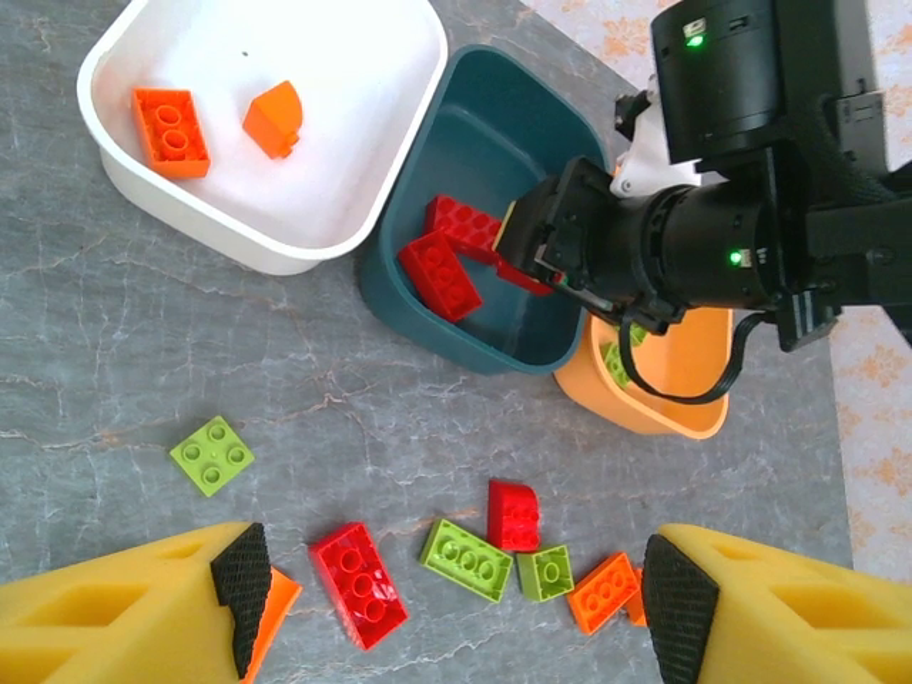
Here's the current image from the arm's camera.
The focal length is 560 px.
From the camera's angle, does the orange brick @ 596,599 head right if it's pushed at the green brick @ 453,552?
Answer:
no
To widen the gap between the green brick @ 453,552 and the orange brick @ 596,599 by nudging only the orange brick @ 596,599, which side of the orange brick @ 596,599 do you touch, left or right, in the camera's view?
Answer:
left
